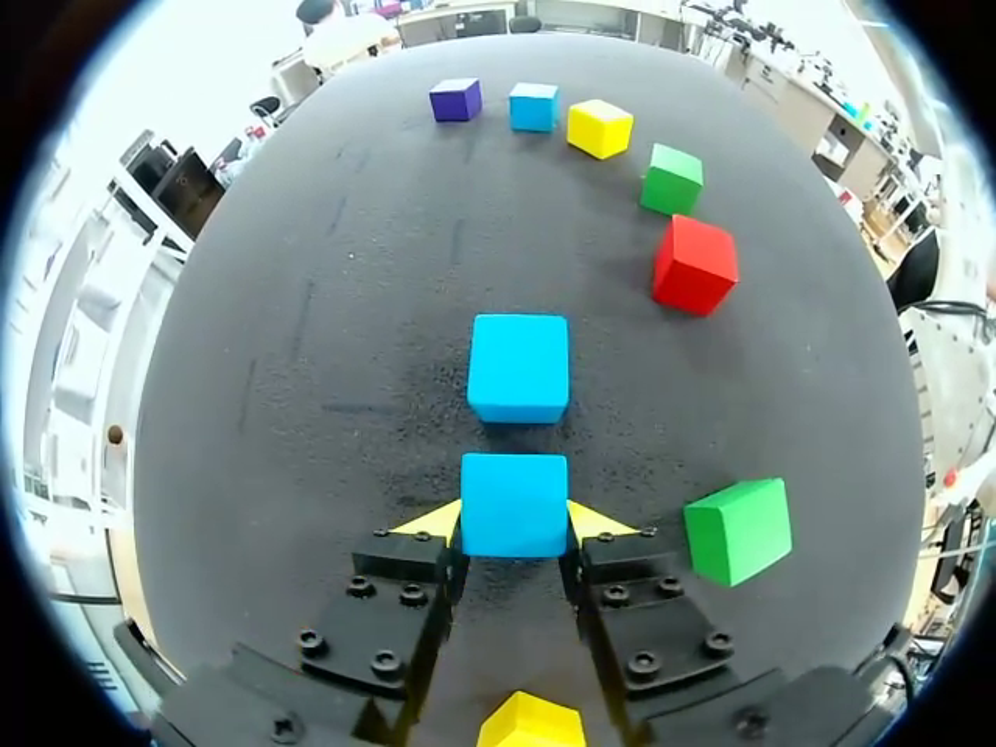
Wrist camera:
Q1. How far should the jaws open to grab the blue cube @ (514, 494) (inches)? Return JSON.
A1. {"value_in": 1.2}

Q2. Compute the depth of the blue cube @ (514, 494) in camera coordinates. Report lengths in inches. Return JSON.
A2. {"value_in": 3.5}

